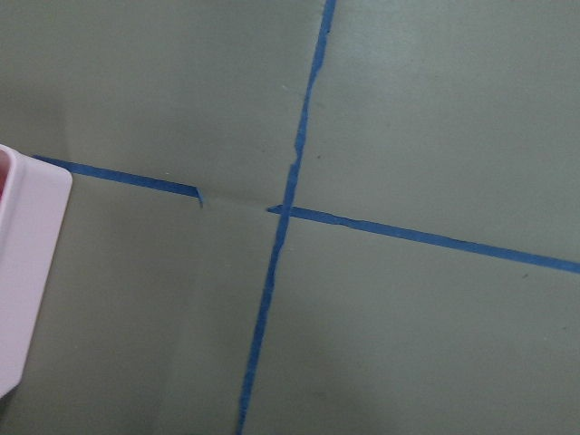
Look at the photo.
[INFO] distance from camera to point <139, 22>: 16.3 inches
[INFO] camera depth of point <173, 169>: 16.3 inches
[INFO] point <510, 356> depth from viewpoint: 16.2 inches
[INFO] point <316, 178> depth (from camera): 16.2 inches
